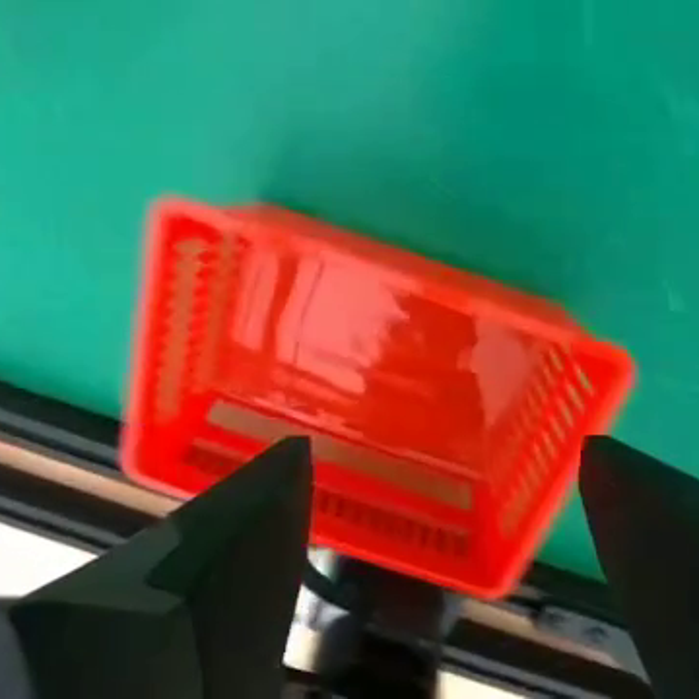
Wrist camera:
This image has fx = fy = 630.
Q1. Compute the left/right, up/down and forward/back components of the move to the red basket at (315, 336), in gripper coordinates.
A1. 38 millimetres left, 25 millimetres down and 145 millimetres forward

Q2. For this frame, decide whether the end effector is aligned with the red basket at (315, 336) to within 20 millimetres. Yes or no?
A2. No

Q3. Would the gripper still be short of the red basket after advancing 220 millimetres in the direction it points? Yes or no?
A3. No

